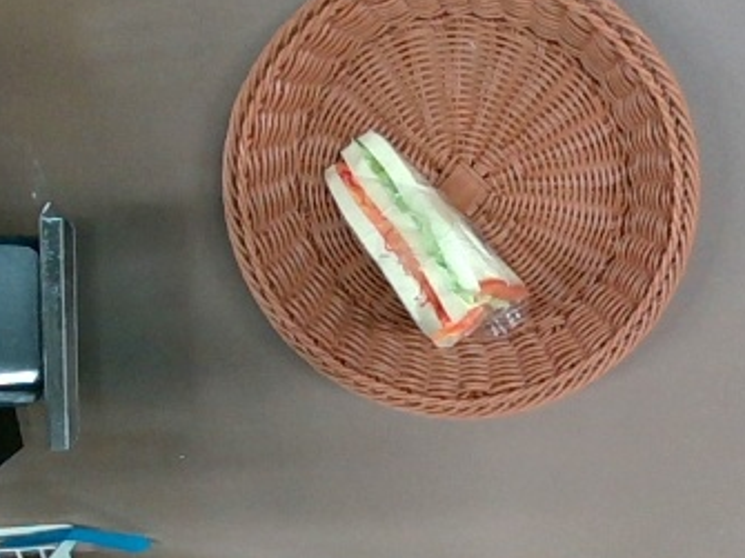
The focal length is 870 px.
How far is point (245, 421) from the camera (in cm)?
65.1
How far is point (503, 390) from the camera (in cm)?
58.3
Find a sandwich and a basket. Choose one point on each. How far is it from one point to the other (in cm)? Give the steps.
Sandwich: pixel (423, 241), depth ≈ 50.9 cm
Basket: pixel (585, 94), depth ≈ 55.0 cm
Offset across the image ≈ 14.0 cm
Depth offset = 55.0 - 50.9 = 4.1 cm
Total distance = √(offset across the image² + depth offset²) = √(14.0² + 4.1²) = 14.6 cm
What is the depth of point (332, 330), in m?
0.58
